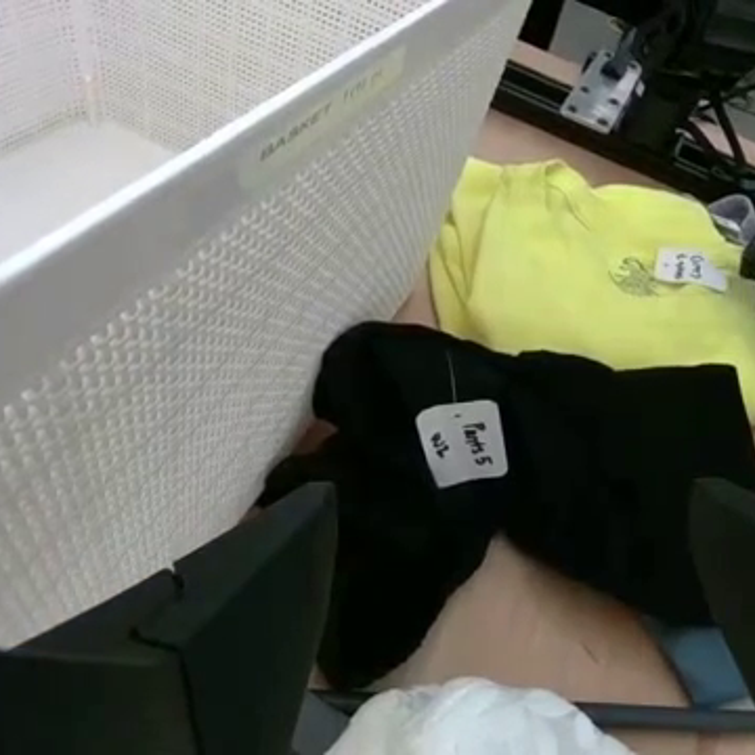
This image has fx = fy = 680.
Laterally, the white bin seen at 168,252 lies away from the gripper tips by six centimetres left.
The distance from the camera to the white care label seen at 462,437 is thirty-one centimetres.
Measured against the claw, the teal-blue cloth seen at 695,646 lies right.
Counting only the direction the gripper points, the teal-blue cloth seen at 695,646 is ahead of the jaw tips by sixteen centimetres.
